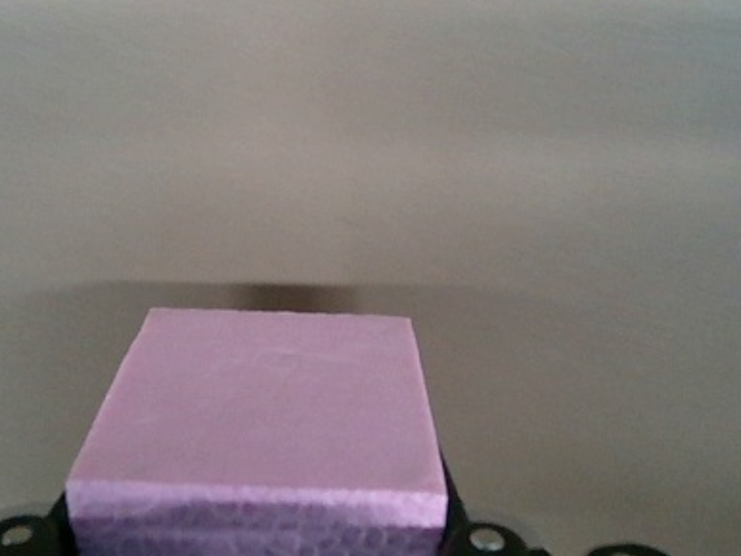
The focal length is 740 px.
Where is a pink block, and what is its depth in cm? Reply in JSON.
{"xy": [259, 499], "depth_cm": 11.0}
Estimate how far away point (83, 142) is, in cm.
18.7
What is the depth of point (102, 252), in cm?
19.5
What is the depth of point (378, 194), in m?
0.19
